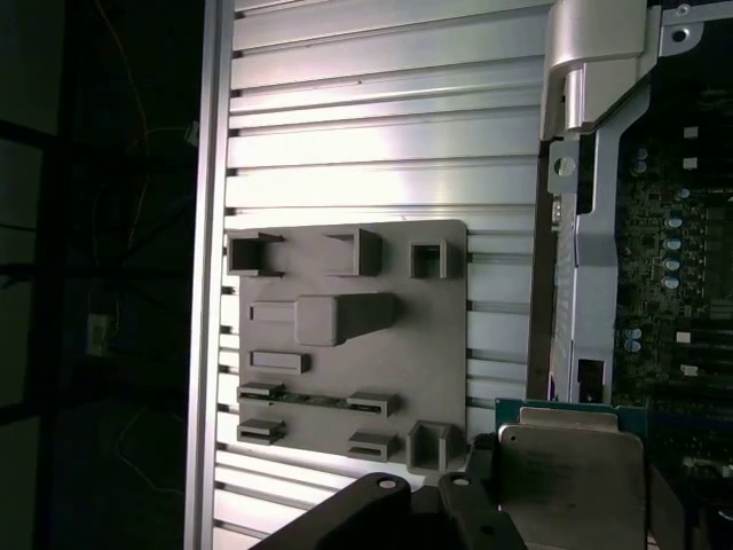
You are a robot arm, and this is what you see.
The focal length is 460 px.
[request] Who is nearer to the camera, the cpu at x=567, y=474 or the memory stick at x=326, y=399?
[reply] The cpu.
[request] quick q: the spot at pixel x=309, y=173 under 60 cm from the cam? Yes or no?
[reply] Yes.
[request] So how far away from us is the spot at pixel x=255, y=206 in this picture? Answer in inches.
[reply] 16.8 in.
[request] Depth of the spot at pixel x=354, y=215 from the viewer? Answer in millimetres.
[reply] 392 mm.
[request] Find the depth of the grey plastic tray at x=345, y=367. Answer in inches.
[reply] 15.2 in.
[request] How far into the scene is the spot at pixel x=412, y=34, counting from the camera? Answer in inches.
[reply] 14.8 in.
